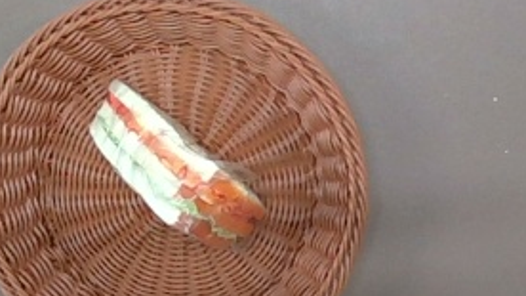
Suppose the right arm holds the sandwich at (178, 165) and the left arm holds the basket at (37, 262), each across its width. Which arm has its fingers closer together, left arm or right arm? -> Right arm.
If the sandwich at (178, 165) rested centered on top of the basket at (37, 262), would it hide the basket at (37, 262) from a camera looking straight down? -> No.
